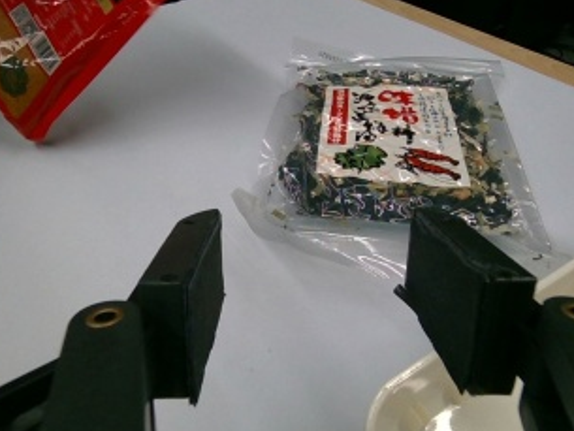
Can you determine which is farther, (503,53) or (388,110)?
(503,53)

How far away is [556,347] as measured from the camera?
62 millimetres

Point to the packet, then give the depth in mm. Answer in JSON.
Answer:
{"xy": [394, 153], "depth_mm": 282}

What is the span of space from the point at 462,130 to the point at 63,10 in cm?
30.4

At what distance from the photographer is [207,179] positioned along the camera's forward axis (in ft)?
0.971

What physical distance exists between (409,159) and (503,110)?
12.4cm

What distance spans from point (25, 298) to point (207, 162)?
14.8 centimetres

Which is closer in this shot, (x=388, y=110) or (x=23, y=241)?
(x=23, y=241)

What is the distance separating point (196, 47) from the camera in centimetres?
43.9

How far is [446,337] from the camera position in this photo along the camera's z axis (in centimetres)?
8.3

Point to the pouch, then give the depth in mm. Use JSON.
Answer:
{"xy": [36, 42], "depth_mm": 295}

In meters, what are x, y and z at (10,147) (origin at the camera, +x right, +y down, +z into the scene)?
(-0.230, -0.056, 0.332)

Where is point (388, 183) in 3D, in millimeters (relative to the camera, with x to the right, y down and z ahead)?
(65, -21, 263)

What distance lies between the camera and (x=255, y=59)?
0.417 m

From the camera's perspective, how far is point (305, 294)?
228 millimetres

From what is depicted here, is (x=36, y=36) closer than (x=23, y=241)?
No

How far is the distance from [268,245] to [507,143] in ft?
0.608

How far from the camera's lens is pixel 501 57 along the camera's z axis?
1.314ft

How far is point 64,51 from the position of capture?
29.1 centimetres
